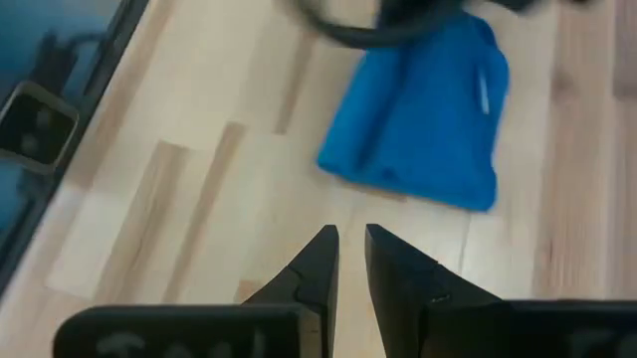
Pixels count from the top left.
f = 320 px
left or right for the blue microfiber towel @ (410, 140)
Right for the blue microfiber towel @ (410, 140).
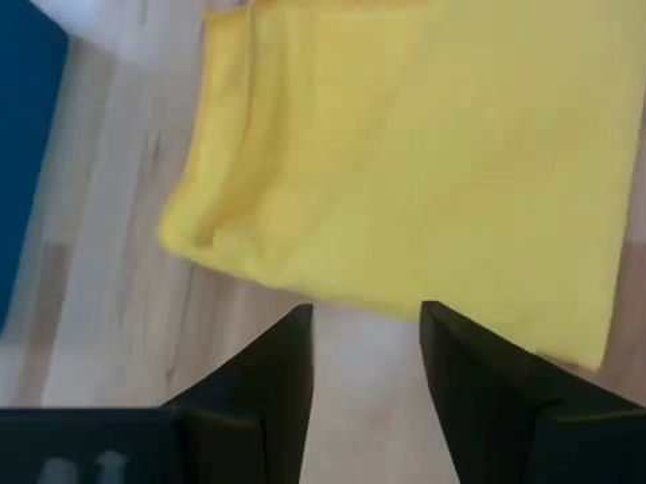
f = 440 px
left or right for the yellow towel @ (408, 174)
Right for the yellow towel @ (408, 174).
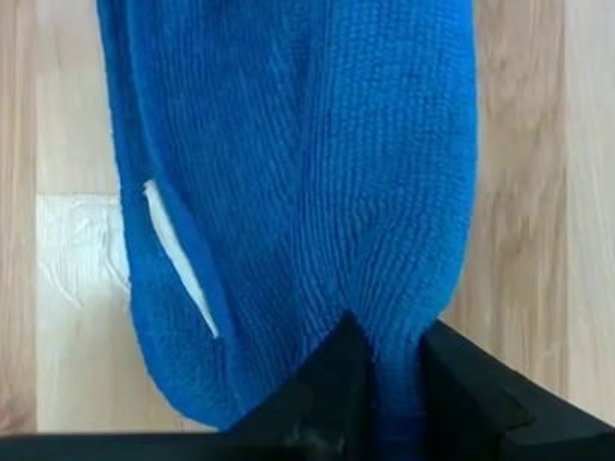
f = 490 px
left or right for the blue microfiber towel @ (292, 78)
Left for the blue microfiber towel @ (292, 78).
